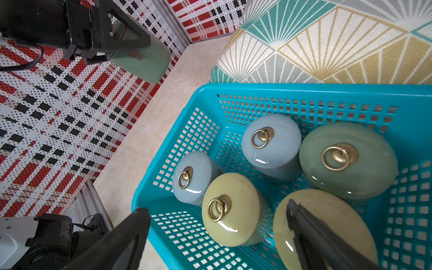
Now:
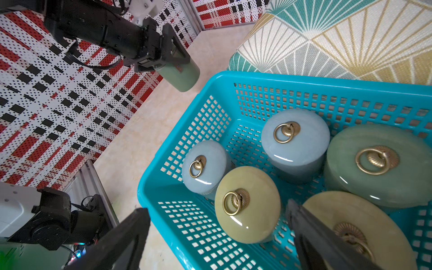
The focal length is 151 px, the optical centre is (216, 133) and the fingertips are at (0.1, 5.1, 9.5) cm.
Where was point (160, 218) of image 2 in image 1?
[153, 231]
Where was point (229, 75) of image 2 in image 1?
[211, 88]
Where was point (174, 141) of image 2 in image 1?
[163, 155]
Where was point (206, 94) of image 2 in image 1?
[192, 106]
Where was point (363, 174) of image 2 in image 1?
[329, 171]
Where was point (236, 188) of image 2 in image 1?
[219, 195]
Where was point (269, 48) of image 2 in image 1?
[243, 60]
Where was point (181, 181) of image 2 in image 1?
[173, 193]
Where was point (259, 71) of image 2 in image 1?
[237, 81]
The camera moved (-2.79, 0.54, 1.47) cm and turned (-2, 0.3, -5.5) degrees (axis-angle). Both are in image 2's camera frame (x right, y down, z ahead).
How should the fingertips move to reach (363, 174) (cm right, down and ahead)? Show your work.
In image 1: (329, 171)
Lens distortion: small
With the camera's turn undone = (329, 171) rotated by (2, -0.3, 5.5) degrees = (323, 176)
Disparity in x = 323 - 363 = -40 px
Pixels from centre = 323 - 216 = 107 px
Depth = (focal length * move right - pixels from centre * move ahead) / disparity = (151 * (-2.79) - 107 * 1.47) / (-40) = (-421.29 - 157.29) / (-40) = -578.58 / (-40) = 14.5 cm
Right of the camera ~ 14.1 cm
Down from the camera ~ 3.7 cm
Offset = (right, down, depth) - fingertips = (14.1, 3.7, 14.5) - (0.1, 5.1, 9.5) = (14.0, -1.4, 5.0) cm
If I closed now, would that point be between the fingertips? no
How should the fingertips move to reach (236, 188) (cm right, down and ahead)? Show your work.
In image 1: (219, 195)
Lens distortion: small
With the camera's turn undone = (219, 195) rotated by (2, -0.3, 5.5) degrees = (213, 189)
Disparity in x = 213 - 236 = -23 px
Pixels from centre = 213 - 216 = -3 px
Depth = (focal length * move right - pixels from centre * move ahead) / disparity = (151 * (-2.79) - (-3) * 1.47) / (-23) = (-421.29 - (-4.41)) / (-23) = -416.88 / (-23) = 18.1 cm
Right of the camera ~ 2.4 cm
Down from the camera ~ 6.1 cm
Offset = (right, down, depth) - fingertips = (2.4, 6.1, 18.1) - (0.1, 5.1, 9.5) = (2.3, 1.0, 8.6) cm
If I closed now, would that point be between the fingertips? no
